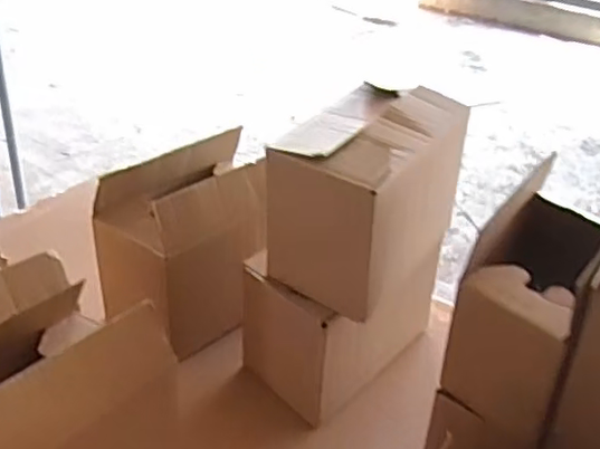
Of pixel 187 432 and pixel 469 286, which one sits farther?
pixel 187 432

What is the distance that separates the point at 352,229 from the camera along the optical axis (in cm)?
66.7

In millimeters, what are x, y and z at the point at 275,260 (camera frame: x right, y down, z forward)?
(-26, 39, 754)

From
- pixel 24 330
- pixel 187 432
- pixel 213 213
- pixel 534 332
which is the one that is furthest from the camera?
pixel 213 213

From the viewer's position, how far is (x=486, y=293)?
1.974 ft

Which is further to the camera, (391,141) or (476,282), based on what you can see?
(391,141)

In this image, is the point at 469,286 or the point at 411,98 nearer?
the point at 469,286

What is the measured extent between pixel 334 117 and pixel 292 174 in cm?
9.6

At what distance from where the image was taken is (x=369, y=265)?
67.4cm

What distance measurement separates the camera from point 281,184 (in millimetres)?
705

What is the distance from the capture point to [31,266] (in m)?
0.673

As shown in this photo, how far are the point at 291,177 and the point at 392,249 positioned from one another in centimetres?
13.0

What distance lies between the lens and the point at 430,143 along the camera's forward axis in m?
0.720

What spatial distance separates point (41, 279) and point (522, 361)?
0.449 m

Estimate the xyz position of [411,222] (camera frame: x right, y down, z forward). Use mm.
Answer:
(119, -2, 742)

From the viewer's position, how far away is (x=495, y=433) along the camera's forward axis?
63.9 cm

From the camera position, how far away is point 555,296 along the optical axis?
59.1 cm

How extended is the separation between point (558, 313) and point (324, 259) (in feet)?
0.776

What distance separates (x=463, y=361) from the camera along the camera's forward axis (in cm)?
64.1

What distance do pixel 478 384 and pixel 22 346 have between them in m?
0.419

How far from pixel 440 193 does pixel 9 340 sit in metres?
0.470

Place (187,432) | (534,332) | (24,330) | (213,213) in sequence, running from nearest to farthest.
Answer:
(534,332), (24,330), (187,432), (213,213)

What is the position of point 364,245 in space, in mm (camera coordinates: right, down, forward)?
(62, 20, 665)
